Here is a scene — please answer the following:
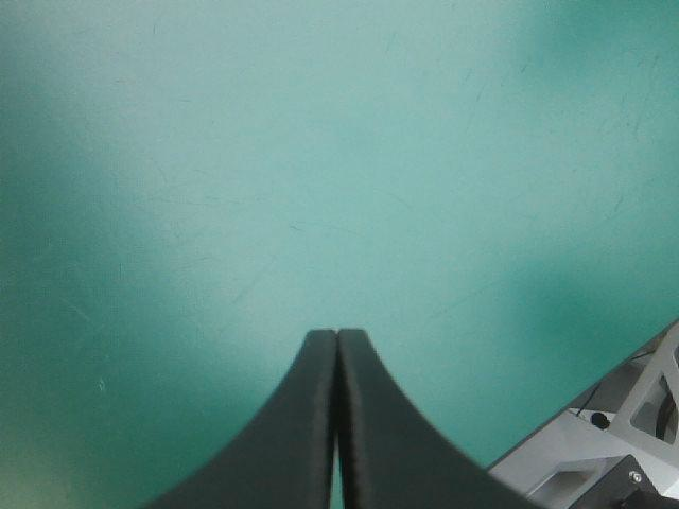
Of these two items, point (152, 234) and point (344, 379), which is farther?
point (152, 234)

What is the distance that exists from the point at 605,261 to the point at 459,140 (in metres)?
0.14

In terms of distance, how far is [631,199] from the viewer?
0.41m

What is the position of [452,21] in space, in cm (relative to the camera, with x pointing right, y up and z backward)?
(9.5, 16.8, -42.9)

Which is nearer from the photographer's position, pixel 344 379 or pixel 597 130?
pixel 344 379

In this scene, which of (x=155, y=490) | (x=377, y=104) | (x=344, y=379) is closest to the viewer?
(x=344, y=379)

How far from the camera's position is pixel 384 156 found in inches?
15.15

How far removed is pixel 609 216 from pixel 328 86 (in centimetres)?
23.4

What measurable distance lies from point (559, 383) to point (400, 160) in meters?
0.19

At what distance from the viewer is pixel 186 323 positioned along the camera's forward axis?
0.33m

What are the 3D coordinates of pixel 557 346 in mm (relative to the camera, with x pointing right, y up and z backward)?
(153, -81, -364)

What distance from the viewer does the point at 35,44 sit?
1.200ft

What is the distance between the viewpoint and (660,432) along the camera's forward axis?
52.8 cm

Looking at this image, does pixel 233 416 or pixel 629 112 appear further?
pixel 629 112

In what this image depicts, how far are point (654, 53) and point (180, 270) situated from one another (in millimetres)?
427

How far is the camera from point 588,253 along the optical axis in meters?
0.39

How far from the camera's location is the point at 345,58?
40.3cm

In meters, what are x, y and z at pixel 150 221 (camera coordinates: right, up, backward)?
(-0.121, 0.005, -0.345)

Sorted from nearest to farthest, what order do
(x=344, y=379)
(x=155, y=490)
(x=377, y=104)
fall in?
(x=344, y=379) → (x=155, y=490) → (x=377, y=104)

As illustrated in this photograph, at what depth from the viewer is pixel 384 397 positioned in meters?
0.09

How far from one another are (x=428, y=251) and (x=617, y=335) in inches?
5.75

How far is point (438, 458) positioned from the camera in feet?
0.23
